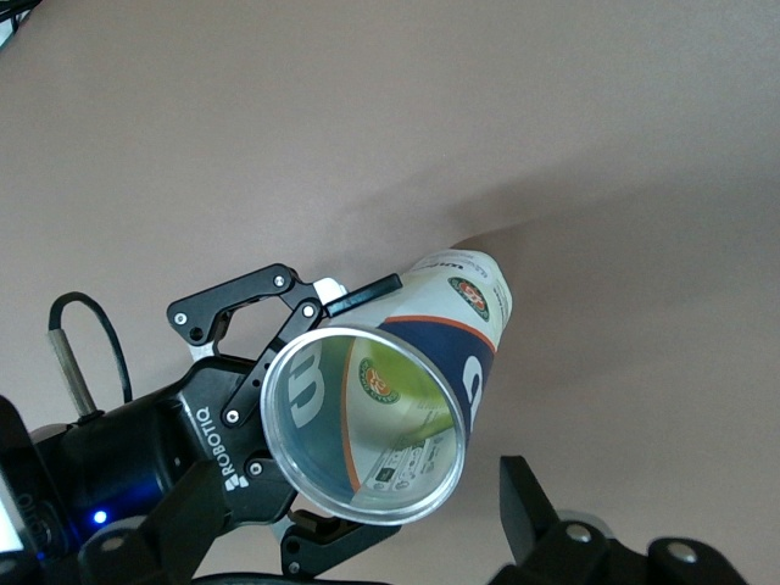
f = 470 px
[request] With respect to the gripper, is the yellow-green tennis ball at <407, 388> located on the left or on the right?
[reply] Right
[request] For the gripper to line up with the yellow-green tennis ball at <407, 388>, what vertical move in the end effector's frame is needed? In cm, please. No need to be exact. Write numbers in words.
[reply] Two centimetres up
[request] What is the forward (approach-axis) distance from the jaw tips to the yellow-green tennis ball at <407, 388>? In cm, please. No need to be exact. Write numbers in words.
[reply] Three centimetres
